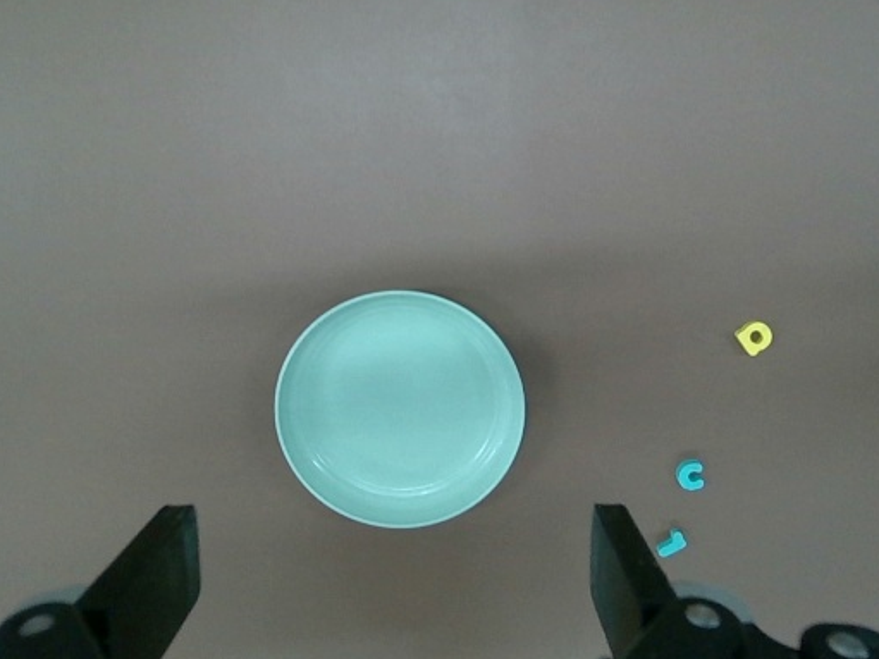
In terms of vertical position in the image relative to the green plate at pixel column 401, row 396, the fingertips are further down.
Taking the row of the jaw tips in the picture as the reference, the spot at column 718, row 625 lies below it.
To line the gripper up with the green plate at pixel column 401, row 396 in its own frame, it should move 2.1 cm left and 7.7 cm down.
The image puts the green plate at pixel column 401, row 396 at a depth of 54.6 cm.
